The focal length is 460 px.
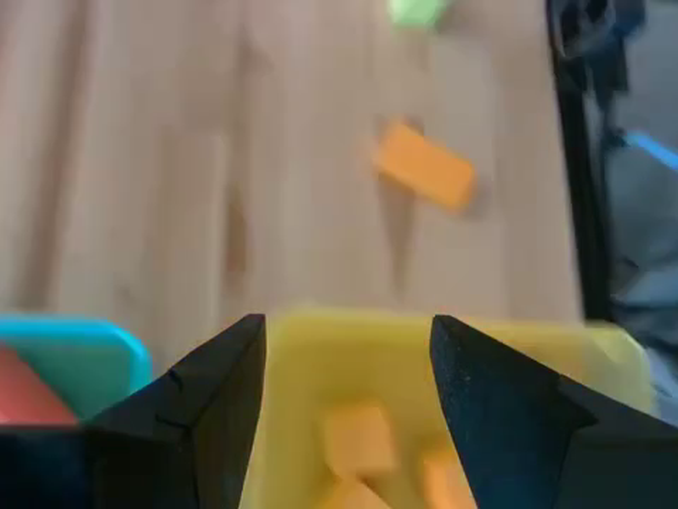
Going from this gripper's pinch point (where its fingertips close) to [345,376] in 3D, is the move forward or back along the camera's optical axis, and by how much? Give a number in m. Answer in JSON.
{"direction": "forward", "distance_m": 0.151}

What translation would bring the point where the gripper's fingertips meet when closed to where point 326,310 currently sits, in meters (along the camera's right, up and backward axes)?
(-0.011, -0.013, -0.158)

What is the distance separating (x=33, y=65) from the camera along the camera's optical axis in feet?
0.863

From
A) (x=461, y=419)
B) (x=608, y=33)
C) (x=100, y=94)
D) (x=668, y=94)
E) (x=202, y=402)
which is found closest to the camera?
(x=202, y=402)

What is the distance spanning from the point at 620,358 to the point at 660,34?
1.834 m

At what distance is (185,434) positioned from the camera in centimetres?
5.5

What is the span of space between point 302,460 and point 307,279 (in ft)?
0.328

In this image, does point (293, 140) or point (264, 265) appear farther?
point (293, 140)

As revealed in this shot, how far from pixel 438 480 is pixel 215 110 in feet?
0.816

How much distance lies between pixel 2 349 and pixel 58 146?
0.389ft

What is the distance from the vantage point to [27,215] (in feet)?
0.801

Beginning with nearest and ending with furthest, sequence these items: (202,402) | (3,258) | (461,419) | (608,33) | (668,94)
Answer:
1. (202,402)
2. (461,419)
3. (3,258)
4. (608,33)
5. (668,94)

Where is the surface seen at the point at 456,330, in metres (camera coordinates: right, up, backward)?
(0.025, -0.016, -0.098)

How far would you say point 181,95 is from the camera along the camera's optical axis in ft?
0.914

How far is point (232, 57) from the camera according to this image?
0.292 m

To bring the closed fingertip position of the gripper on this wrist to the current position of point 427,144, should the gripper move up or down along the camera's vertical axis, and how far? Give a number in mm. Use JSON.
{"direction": "up", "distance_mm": 88}

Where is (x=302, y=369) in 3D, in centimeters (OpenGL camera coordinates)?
(-2.1, -6.5, -25.6)

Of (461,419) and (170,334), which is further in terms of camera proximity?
(170,334)

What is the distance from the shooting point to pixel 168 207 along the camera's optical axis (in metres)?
0.262

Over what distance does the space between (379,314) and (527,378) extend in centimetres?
19.9

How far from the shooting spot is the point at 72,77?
0.267 meters

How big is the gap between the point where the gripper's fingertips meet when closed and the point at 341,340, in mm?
158

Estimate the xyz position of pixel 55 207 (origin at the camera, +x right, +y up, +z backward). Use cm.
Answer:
(-16.0, 2.7, -24.8)

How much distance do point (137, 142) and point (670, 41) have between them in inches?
75.96

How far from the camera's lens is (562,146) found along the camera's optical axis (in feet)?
1.081

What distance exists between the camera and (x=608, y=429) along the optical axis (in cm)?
6.1

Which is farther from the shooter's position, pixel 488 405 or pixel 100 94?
pixel 100 94
